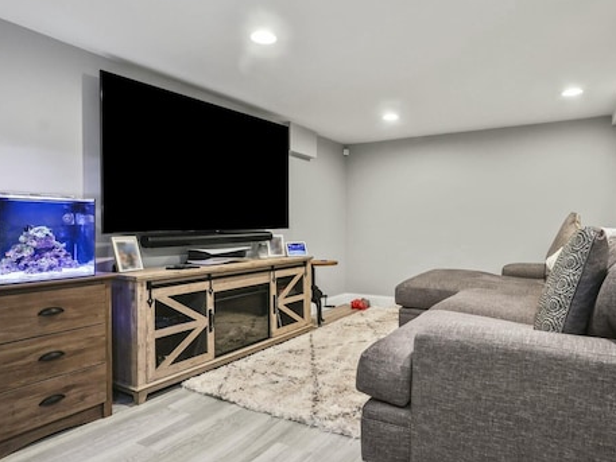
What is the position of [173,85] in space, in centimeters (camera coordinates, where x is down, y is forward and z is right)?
(-118, 322, -106)

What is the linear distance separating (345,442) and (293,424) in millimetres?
321

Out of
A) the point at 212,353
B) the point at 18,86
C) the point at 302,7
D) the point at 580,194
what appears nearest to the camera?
the point at 302,7

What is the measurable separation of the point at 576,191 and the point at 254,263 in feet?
11.3

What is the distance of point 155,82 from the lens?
10.2 ft

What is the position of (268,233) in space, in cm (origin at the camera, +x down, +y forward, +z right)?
(2, 391, -36)

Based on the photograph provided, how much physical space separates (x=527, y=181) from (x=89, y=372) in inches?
169

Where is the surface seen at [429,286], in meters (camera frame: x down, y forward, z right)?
(0.45, 3.13, 1.01)

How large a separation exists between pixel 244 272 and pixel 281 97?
160 cm

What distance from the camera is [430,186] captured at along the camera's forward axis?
15.6 ft

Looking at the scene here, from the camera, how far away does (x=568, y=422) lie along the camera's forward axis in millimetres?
1153

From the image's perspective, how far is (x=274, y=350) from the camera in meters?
3.20

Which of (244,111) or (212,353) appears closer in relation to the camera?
(212,353)

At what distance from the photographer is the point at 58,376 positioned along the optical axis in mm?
2125

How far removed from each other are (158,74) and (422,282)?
268cm

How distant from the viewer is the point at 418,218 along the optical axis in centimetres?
488

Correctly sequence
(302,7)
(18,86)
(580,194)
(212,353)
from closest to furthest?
(302,7), (18,86), (212,353), (580,194)

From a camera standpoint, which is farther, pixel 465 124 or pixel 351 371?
pixel 465 124

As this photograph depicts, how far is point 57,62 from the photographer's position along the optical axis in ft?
8.37

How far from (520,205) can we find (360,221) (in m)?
2.07

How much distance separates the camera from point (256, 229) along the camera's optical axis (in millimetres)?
3817

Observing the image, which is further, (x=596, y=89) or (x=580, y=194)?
(x=580, y=194)

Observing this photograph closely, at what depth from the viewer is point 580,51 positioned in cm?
232
